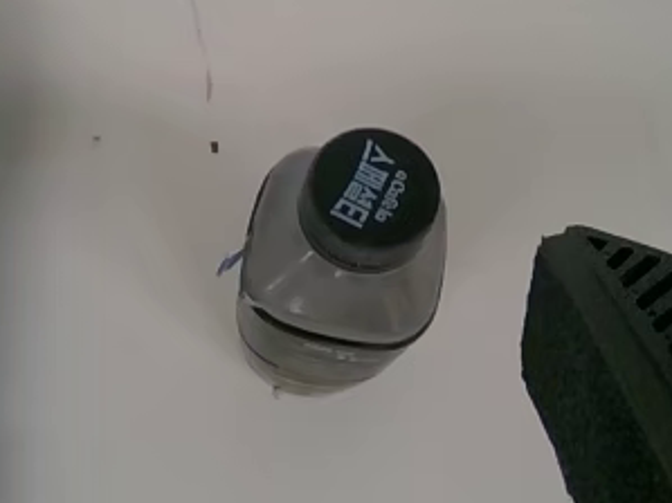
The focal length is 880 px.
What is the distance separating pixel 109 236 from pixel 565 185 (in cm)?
22.6

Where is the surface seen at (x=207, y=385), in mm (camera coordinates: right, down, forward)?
(-57, 59, 391)

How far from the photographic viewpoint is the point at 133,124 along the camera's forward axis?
1.397 ft

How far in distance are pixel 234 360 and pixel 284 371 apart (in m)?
0.05

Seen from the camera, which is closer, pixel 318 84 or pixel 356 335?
pixel 356 335

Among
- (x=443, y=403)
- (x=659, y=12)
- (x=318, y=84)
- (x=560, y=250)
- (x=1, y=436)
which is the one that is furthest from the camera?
(x=659, y=12)

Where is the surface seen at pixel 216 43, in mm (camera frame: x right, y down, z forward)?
(-62, -108, 447)

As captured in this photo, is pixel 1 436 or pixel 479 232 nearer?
pixel 1 436

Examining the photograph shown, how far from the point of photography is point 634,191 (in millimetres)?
453

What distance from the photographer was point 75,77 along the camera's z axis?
0.43 m

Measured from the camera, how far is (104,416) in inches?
14.97

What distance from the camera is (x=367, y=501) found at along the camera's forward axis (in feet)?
1.26

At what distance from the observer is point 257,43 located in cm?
45.0

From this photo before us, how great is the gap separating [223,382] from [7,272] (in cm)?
11.1

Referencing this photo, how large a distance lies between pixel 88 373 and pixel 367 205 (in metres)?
0.19

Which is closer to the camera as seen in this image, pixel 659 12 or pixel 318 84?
pixel 318 84

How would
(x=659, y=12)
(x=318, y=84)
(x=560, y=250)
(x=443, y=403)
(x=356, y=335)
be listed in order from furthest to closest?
1. (x=659, y=12)
2. (x=318, y=84)
3. (x=443, y=403)
4. (x=356, y=335)
5. (x=560, y=250)

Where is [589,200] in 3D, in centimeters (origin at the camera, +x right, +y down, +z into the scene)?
(12.6, -2.6, 44.7)

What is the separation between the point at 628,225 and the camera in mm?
446

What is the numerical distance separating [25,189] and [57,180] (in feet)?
0.05

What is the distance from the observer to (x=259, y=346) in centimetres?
32.7

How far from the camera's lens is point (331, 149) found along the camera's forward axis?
25.4 centimetres

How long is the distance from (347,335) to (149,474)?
0.14 metres
